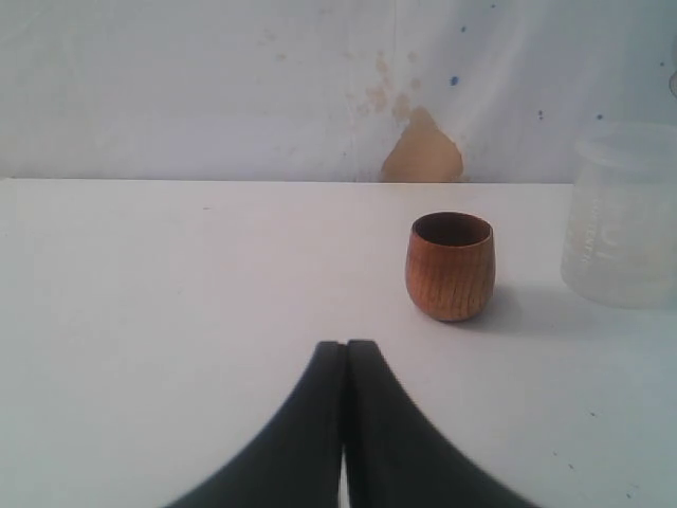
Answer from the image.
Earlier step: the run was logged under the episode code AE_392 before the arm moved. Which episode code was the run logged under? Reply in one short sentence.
The run was logged under episode code AE_392.
Depth of the translucent cup seen at (624, 222) from the viewer, in mm? Roughly is fine. Leave out the unit.
435
Estimate how far from the lens the surface at (486, 412) is. Report lengths in mm. Roughly is fine. Leave out the unit.
360
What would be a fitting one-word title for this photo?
Tabletop
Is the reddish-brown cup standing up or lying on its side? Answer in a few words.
Standing upright
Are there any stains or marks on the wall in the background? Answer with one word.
Yes
Please tell me the depth of the surface at (174, 204) as seen from the camera. Report lengths in mm. Roughly is fine. Leave out the unit.
691
